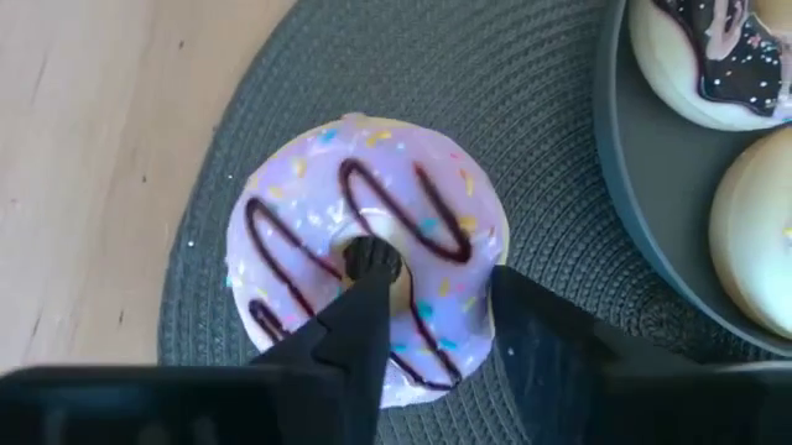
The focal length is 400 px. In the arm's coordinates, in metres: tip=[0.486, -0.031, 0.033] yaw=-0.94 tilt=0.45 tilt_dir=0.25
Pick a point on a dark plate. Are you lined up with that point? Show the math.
Dark plate: at (666, 156)
Going straight down, the gripper lands at: (434, 289)
Gap right in the image ≈ 0.098 m
Gap up in the image ≈ 0.046 m
Image right, in the arm's axes = (cos(yaw), sin(yaw)) = (cos(-0.94), sin(-0.94)) = (0.590, -0.808)
Image up, in the arm's axes = (-sin(yaw), cos(yaw)) = (0.808, 0.590)
Move = gap right × image right + gap up × image up = 0.098 × (0.590, -0.808) + 0.046 × (0.808, 0.590) = (0.095, -0.052) m
Goal = tip + move = (0.486, -0.031) + (0.095, -0.052) = (0.581, -0.083) m
Length of the move = √(0.095² + (-0.052)²) = 0.108 m
Lined up (within 0.02 m)? 0.108 ≥ 0.02, so no
